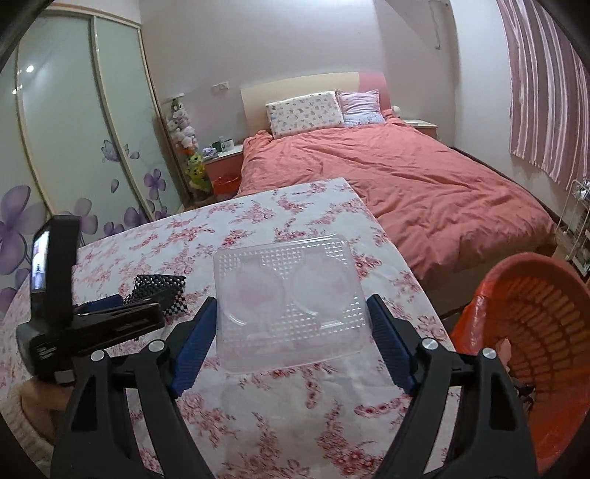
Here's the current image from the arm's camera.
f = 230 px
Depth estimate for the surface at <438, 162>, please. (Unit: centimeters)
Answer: Roughly 101.5 centimeters
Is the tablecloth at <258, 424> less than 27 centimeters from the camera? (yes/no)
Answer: Yes
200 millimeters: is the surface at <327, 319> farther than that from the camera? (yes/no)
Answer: No
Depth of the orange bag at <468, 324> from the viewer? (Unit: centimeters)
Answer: Roughly 15.6 centimeters
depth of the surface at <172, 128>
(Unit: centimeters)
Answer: Roughly 174.2 centimeters
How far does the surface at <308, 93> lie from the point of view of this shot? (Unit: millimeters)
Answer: Roughly 1816 millimeters
